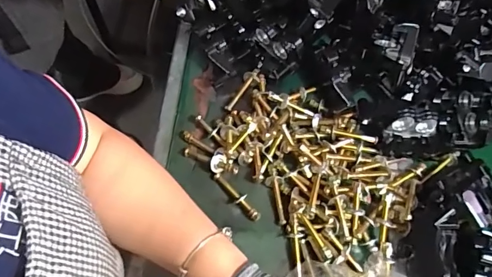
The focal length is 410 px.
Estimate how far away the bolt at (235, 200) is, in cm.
47.1
